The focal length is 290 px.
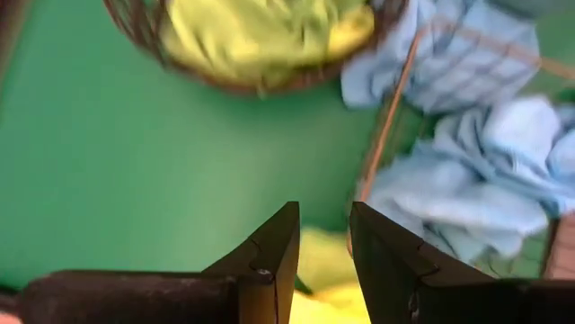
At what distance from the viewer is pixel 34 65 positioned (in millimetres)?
349

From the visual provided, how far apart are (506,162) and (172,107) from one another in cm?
37.3

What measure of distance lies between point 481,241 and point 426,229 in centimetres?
5.9

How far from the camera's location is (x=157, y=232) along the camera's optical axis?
0.345 metres

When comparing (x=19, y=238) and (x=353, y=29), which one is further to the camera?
(x=19, y=238)

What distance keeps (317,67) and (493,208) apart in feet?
0.722

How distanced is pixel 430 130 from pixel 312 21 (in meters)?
0.223

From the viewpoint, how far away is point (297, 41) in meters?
0.249

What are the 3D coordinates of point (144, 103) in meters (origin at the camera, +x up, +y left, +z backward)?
(0.075, 0.179, -0.355)

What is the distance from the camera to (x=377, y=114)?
37.7 centimetres

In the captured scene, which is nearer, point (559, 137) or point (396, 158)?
point (559, 137)

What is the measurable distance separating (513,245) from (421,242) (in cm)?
32.6

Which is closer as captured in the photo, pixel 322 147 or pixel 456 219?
pixel 456 219

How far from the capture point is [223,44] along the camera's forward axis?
25.7 centimetres

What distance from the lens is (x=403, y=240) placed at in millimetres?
73

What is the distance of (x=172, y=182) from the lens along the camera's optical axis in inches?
13.82

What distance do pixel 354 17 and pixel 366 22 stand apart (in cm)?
1.5

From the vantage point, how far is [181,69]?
0.263 meters

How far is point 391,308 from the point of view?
6.9cm

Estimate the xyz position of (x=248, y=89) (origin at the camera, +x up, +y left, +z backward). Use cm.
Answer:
(7.2, 4.0, -27.8)

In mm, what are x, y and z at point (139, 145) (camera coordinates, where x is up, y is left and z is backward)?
(23, 182, -351)
